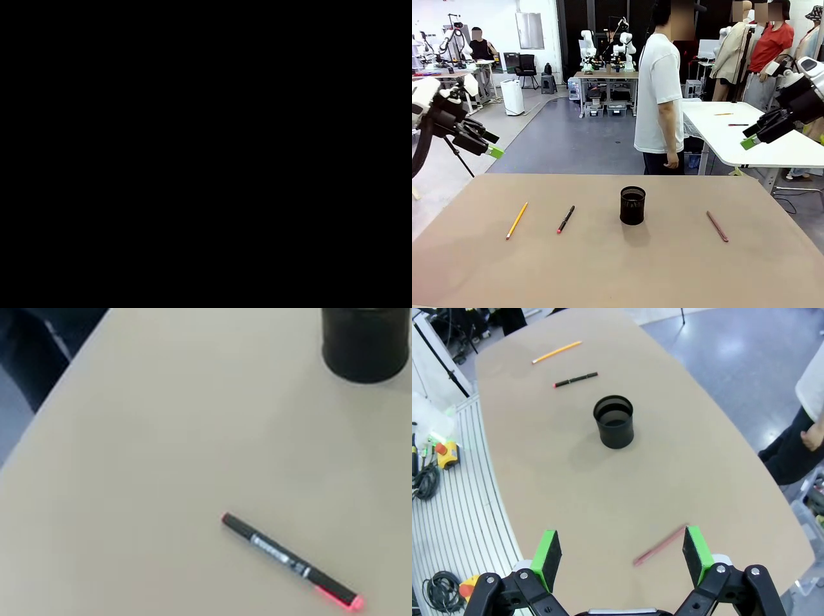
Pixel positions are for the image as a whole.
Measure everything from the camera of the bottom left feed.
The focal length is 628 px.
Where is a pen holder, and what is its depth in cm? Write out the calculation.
Pixel: (367, 314)
Opposite edges: (321, 312), (409, 312)
Size in the image = 409 - 321 = 88 px
Real size ~ 7.4 cm
Distance = focal length * real size / size in the image = 628 * 7.4 / 88 = 52.8 cm
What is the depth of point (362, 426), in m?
0.544
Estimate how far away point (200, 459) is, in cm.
54.9
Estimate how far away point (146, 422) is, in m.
0.574
